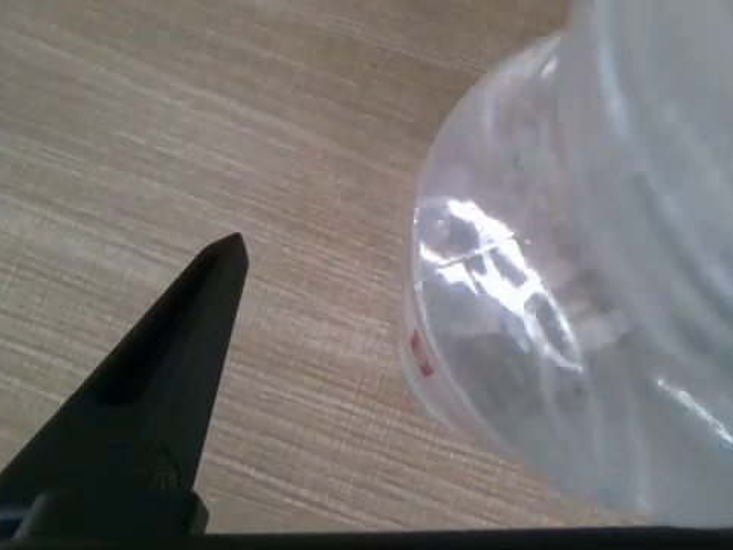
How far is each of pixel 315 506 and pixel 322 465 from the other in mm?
15

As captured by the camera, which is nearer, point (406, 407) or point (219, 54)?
point (406, 407)

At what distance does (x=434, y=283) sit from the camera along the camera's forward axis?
200 millimetres

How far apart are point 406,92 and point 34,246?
173 millimetres

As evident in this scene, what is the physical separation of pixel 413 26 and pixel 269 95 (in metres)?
0.074

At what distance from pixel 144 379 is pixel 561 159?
7.33 inches

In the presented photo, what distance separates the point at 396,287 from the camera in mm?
206

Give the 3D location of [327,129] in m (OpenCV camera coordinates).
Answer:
(-0.017, -0.064, 0.222)

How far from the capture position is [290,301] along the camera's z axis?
0.679 feet

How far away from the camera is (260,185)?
0.716 ft

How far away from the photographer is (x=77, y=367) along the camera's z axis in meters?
0.207

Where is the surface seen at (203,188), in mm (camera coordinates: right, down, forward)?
(-69, -37, 219)

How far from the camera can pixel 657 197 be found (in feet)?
0.677

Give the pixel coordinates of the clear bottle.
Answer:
(646, 275)

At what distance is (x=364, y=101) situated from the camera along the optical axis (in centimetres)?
22.4

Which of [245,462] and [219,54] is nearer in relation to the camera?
[245,462]

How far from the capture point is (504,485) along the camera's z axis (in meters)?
0.188
